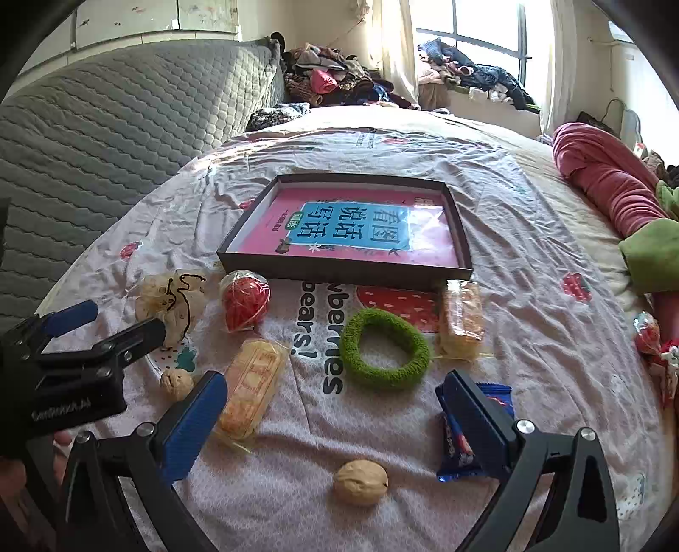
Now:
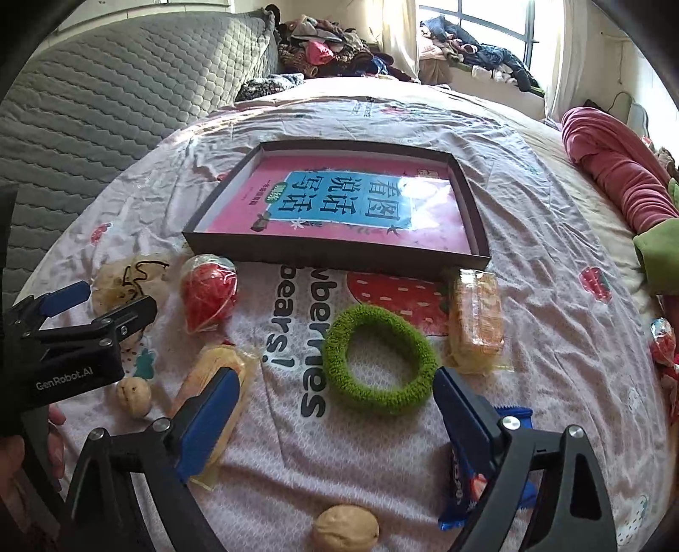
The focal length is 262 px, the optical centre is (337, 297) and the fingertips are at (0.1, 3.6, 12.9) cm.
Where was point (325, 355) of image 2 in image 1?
[342, 347]
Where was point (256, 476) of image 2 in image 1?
[287, 442]
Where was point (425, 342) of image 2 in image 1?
[419, 335]
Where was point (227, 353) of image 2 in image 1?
[265, 345]
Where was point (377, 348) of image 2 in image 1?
[382, 341]
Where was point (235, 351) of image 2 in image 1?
[271, 344]
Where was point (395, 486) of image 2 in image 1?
[399, 447]
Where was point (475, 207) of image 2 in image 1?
[462, 229]
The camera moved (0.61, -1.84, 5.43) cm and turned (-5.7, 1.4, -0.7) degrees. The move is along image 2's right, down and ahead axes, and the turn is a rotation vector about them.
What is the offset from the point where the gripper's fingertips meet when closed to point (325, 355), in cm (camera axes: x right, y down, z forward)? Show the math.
In image 1: (342, 347)
Lens distortion: small
With the camera's turn undone = (342, 347) rotated by (5.7, -1.4, 0.7) degrees = (335, 320)
Shift in y = 320 − 355 = -35 px
Pixels from centre = 320 − 297 = 23 px
Depth = (focal length × move down − pixels from centre × move ahead) / shift = (262 × (-1.84) − 23 × 5.43) / (-35) = (-482.08 − 124.89) / (-35) = -606.97 / (-35) = 17.3 cm
Right of the camera = (x − centre x) × depth / focal length = (325 − 337) × 17.3 / 262 = -0.8 cm
Down from the camera = (y − centre y) × depth / focal length = (355 − 297) × 17.3 / 262 = 3.8 cm
From the fingertips = (right, down, depth) − fingertips = (-0.8, 3.8, 17.3) − (0.1, 3.6, 12.9) = (-0.9, 0.2, 4.4) cm
Is that point where the fingertips would close? no
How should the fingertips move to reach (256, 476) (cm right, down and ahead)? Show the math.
In image 1: (287, 442)
Lens distortion: too large to triangulate
Depth ≈ 12.4 cm
Right of the camera ≈ -4.9 cm
Down from the camera ≈ 10.7 cm
From the fingertips = (right, down, depth) − fingertips = (-4.9, 10.7, 12.4) − (0.1, 3.6, 12.9) = (-5.0, 7.1, -0.5) cm
Is that point where the fingertips would close? no
